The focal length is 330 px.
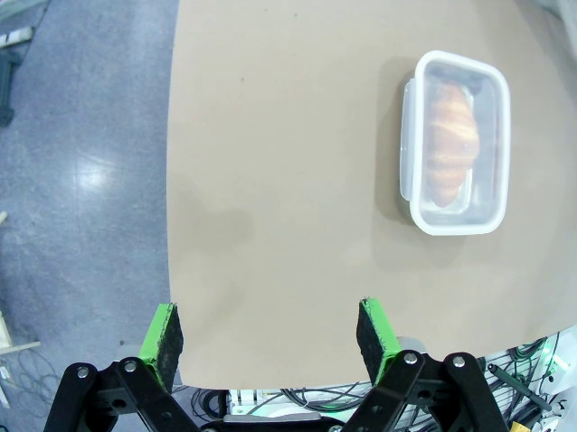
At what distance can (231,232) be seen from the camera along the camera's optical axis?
35.4 cm

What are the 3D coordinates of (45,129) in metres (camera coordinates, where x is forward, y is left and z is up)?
(1.036, 0.975, 0.351)

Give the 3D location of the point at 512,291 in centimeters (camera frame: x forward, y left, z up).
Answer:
(43.0, -35.7, -11.9)

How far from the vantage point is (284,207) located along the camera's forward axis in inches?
14.05

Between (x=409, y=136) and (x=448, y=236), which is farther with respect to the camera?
(x=448, y=236)

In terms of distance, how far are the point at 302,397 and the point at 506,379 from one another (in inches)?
21.64

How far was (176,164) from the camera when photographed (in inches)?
13.08

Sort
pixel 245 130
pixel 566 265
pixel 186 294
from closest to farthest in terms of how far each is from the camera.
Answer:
pixel 245 130 → pixel 186 294 → pixel 566 265

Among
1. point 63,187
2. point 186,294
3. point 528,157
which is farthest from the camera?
point 63,187

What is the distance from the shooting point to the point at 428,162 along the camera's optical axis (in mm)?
365

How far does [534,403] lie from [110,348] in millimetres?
1670

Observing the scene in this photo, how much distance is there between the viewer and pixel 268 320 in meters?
0.38

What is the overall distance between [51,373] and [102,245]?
838 millimetres

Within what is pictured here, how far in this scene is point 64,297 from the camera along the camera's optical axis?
117.0 cm

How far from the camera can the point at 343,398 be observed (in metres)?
0.54

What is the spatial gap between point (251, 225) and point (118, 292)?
1.11 meters

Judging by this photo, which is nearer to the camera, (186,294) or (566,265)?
(186,294)

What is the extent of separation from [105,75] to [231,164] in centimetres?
106.0

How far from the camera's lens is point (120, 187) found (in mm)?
1128

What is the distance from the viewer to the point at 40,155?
1.05 meters

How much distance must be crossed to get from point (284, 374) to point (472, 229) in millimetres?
307

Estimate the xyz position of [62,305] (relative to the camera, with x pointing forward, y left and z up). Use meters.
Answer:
(1.174, 0.996, -0.389)

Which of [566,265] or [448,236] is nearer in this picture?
[448,236]
